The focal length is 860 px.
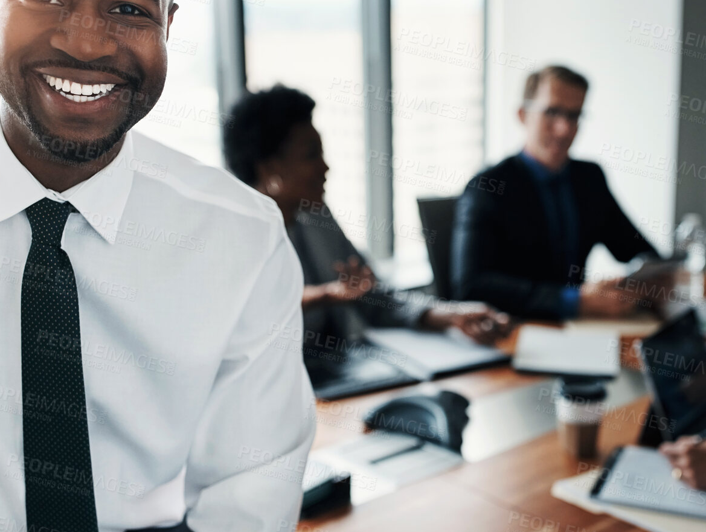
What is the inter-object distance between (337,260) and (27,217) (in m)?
1.49

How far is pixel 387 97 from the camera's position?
12.7 ft

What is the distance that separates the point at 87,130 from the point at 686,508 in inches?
42.8

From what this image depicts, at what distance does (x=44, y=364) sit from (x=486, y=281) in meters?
1.82

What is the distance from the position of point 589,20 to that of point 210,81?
1.75 meters

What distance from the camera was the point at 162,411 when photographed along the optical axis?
3.92ft

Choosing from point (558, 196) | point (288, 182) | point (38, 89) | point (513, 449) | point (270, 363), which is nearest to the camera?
point (38, 89)

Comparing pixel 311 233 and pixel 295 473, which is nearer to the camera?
pixel 295 473

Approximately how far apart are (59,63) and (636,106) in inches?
127

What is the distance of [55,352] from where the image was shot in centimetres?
106

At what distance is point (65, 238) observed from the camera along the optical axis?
3.71ft

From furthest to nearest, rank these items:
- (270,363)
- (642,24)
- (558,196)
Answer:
(642,24) → (558,196) → (270,363)

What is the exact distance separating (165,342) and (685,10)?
10.2 feet

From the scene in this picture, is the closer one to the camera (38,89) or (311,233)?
(38,89)

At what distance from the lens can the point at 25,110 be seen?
3.43 feet

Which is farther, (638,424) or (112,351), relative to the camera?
(638,424)

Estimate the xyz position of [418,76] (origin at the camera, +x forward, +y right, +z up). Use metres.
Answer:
(4.00, 0.31, 0.89)

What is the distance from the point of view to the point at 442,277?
9.40 feet

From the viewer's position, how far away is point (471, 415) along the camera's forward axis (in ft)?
5.73

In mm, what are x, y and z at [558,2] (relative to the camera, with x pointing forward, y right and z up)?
(3959, 953, 1219)

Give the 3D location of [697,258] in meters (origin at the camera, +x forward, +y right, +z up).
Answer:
(2.73, 1.09, 0.02)

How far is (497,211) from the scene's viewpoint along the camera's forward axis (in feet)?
9.30

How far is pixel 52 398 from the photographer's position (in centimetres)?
106
